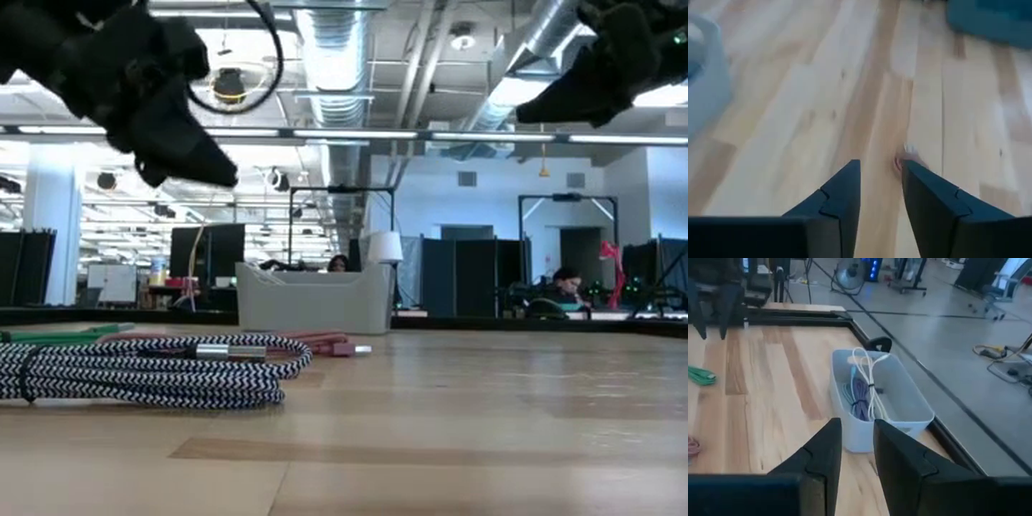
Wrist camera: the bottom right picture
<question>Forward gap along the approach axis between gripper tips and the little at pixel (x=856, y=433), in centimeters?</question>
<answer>about 20.0 centimeters</answer>
